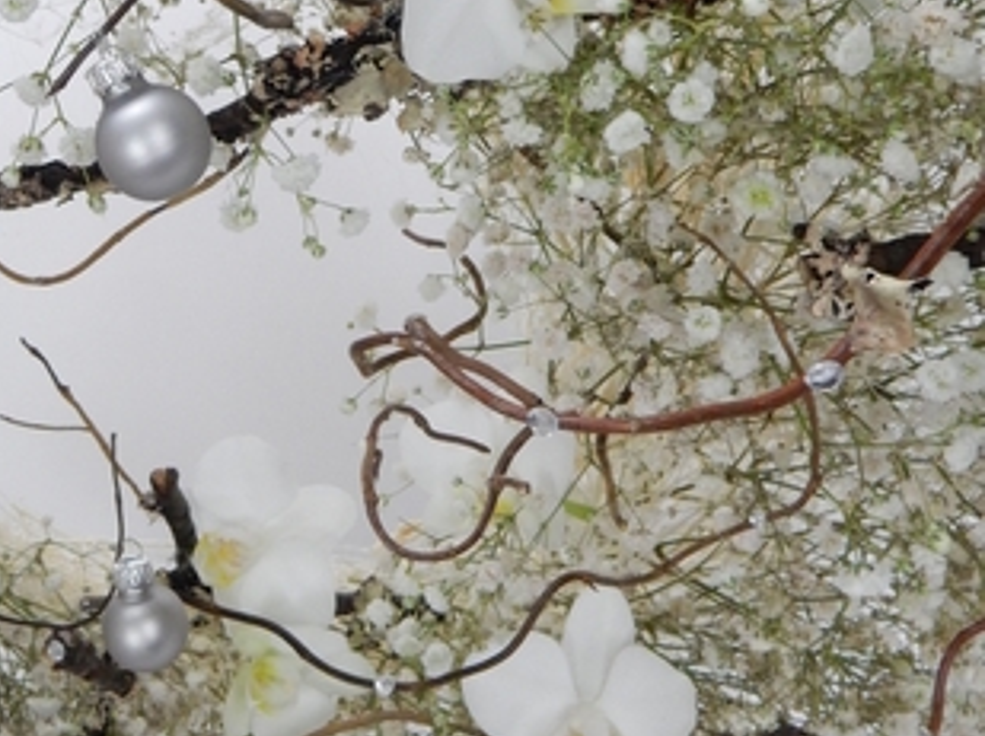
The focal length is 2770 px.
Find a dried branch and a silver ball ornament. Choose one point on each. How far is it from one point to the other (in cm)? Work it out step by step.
Dried branch: at (231, 119), depth ≈ 89.6 cm
Silver ball ornament: at (151, 138), depth ≈ 82.0 cm
Offset across the image ≈ 2.4 cm
Depth offset = 89.6 - 82.0 = 7.6 cm
Distance = sqrt(offset across the image^2 + depth offset^2) = sqrt(2.4^2 + 7.6^2) = 8.0 cm
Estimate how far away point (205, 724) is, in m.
1.000
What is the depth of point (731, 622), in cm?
98.1
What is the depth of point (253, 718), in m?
0.955
